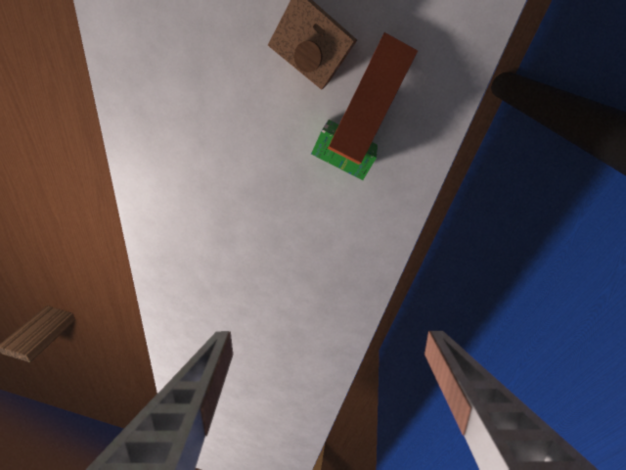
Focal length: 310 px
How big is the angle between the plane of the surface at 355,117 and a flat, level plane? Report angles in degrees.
27
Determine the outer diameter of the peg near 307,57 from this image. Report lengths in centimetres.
3.4
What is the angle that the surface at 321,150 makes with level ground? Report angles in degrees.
0
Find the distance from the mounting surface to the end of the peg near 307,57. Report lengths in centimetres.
1.1
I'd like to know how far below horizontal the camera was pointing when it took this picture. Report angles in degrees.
55
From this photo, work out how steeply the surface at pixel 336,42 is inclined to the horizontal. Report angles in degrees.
0
